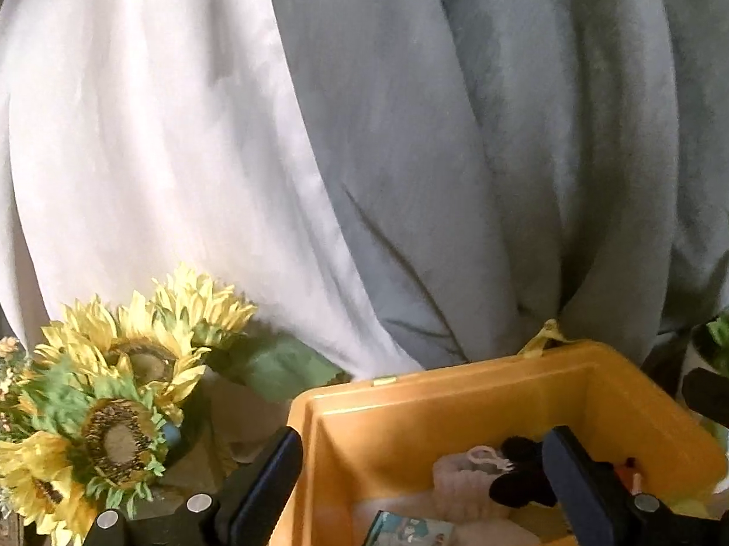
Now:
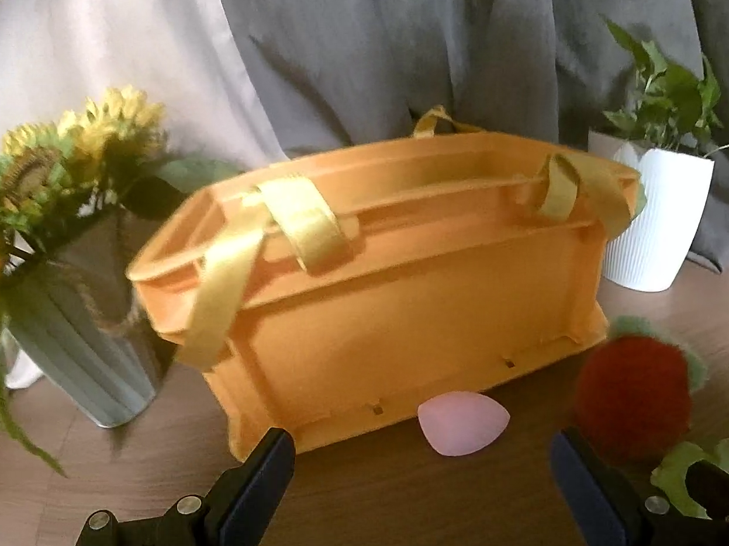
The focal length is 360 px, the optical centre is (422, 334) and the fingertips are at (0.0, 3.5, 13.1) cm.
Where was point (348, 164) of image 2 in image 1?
[457, 388]
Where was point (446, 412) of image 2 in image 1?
out of view
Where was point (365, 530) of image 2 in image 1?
out of view
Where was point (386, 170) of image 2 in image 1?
[493, 394]
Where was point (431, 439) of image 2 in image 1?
out of view
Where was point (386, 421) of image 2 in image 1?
out of view
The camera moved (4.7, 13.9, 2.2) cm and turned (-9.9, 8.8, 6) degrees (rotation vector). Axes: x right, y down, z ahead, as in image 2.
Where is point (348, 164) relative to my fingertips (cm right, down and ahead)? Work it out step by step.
Match in image 1: (457, 388)
Lens distortion: too large to triangulate
Depth ≈ 28.1 cm
Right of the camera ≈ -6.4 cm
Down from the camera ≈ -14.6 cm
From the fingertips = (right, down, depth) − fingertips = (-6.4, -14.6, 28.1) − (0.0, 3.5, 13.1) = (-6.4, -18.1, 15.0) cm
Between the fingers? no
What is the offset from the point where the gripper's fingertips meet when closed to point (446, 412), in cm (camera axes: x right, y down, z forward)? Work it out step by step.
Match in image 1: out of view, so can't triangulate
Depth ≈ 19.3 cm
Right of the camera = (x − centre x) × depth / focal length = (446 − 422) × 19.3 / 360 = 1.3 cm
Down from the camera = (y − centre y) × depth / focal length = (412 − 334) × 19.3 / 360 = 4.2 cm
From the fingertips = (right, down, depth) − fingertips = (1.3, 4.2, 19.3) − (0.0, 3.5, 13.1) = (1.3, 0.7, 6.2) cm
Between the fingers? no
